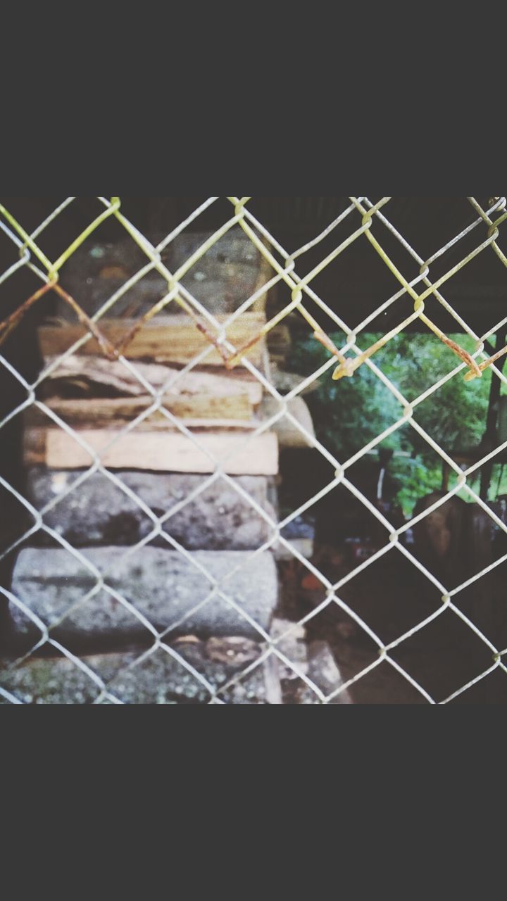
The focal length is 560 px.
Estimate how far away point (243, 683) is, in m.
0.808
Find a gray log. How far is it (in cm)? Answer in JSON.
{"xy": [144, 590], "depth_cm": 81.6}
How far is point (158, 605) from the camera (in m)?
0.818
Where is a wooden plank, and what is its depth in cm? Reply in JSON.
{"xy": [154, 451], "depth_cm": 82.1}
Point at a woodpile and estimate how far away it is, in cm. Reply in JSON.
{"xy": [153, 469], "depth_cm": 82.3}
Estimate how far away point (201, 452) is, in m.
0.827
